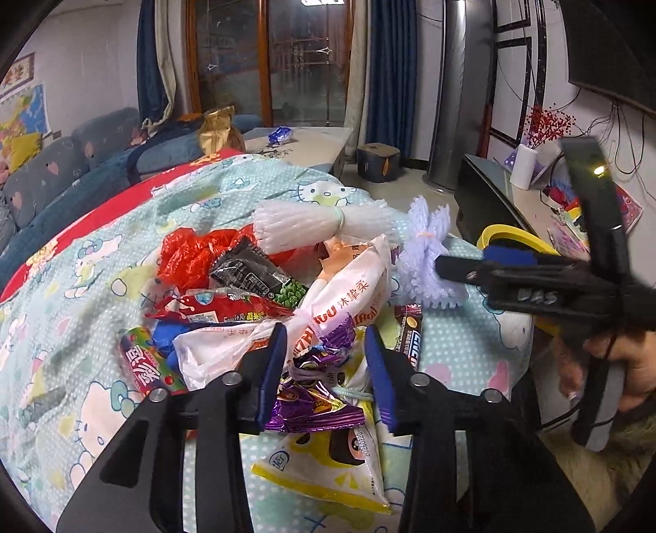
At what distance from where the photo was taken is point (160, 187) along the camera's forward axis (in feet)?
1.38

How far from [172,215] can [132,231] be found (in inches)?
2.72

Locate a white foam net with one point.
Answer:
(312, 226)

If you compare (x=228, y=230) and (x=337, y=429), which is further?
(x=228, y=230)

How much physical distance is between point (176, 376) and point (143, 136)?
2.78 m

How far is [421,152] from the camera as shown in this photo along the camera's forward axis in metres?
1.92

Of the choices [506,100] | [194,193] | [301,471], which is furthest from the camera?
[506,100]

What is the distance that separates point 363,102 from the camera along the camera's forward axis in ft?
5.43

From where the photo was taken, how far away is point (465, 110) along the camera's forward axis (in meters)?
1.28

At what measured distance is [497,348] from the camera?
165 millimetres

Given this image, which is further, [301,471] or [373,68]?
[373,68]

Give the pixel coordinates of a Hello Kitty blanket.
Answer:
[82,287]

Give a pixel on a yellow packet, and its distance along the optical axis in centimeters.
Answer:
(328,455), 10.5 centimeters

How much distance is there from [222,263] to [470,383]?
216mm

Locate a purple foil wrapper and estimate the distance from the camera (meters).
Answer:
[316, 394], 0.112 meters

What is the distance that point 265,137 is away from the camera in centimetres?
126.1

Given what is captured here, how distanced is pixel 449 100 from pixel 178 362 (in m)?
1.93

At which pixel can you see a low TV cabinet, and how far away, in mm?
(491,193), 842 mm

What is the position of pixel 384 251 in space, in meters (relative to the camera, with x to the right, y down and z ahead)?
(0.038, -0.011, 0.161)

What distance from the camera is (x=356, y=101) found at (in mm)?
1639

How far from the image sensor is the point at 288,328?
14.3 cm

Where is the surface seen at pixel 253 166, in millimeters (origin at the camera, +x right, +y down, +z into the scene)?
(-133, -188, 422)
